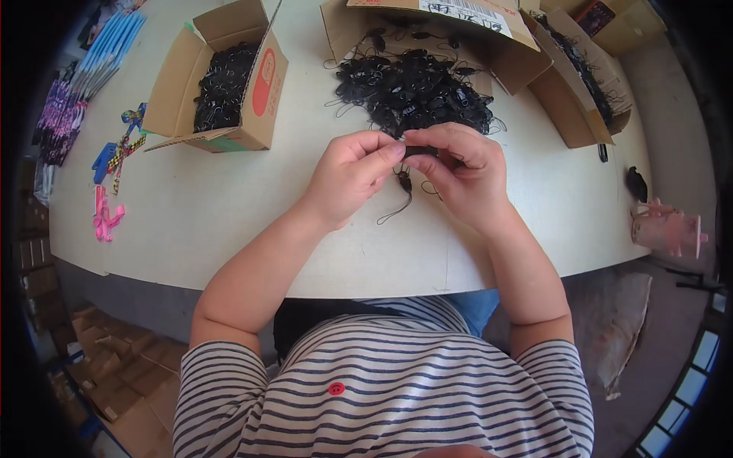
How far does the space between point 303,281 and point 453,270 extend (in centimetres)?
19.5

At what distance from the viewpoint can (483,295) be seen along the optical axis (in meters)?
0.46

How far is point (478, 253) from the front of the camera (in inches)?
11.30

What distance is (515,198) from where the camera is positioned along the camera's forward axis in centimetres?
28.5

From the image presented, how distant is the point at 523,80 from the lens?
26.1cm

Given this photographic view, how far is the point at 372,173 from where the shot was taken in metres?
0.20

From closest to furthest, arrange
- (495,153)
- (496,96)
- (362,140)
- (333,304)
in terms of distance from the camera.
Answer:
(495,153) → (362,140) → (496,96) → (333,304)

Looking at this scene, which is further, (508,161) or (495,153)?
(508,161)

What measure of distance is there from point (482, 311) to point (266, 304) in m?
0.42

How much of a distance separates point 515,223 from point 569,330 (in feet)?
0.62

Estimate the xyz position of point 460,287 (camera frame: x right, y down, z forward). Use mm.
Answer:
(111, 75, 293)

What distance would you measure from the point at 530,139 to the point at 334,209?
0.994ft

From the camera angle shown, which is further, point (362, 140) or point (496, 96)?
point (496, 96)

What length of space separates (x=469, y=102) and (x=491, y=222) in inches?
6.92

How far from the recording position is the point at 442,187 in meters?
0.20

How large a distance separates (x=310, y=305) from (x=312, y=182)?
261 mm

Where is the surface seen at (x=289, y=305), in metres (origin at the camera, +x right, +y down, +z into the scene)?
(-0.161, 0.138, 0.402)

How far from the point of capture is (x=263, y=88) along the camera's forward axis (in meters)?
0.21

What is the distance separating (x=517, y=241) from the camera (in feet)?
0.69

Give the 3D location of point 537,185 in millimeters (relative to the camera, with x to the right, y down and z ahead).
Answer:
(238, -68, 283)

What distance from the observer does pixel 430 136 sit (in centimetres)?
17.7

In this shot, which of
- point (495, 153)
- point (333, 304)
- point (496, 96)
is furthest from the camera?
point (333, 304)
